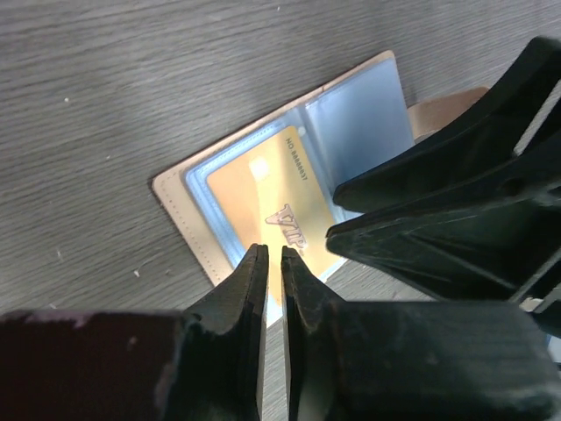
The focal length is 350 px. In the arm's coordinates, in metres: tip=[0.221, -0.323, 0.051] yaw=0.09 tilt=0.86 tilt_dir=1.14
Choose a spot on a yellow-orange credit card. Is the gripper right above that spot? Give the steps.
Yellow-orange credit card: at (268, 197)
Where the gripper would land: (242, 239)
Error right in the picture ≈ 0.016 m
Error up in the picture ≈ 0.021 m
Picture right, in the arm's axes = (cos(yaw), sin(yaw)) = (cos(0.09), sin(0.09)) = (0.996, 0.090)
Picture up, in the arm's axes = (-sin(yaw), cos(yaw)) = (-0.090, 0.996)
Move = error right × picture right + error up × picture up = 0.016 × (0.996, 0.090) + 0.021 × (-0.090, 0.996) = (0.014, 0.022) m
Goal = tip + move = (0.221, -0.323) + (0.014, 0.022) = (0.235, -0.301) m
Length of the move = √(0.014² + 0.022²) = 0.026 m
Lined up (within 0.02 m)? 0.026 ≥ 0.02, so no
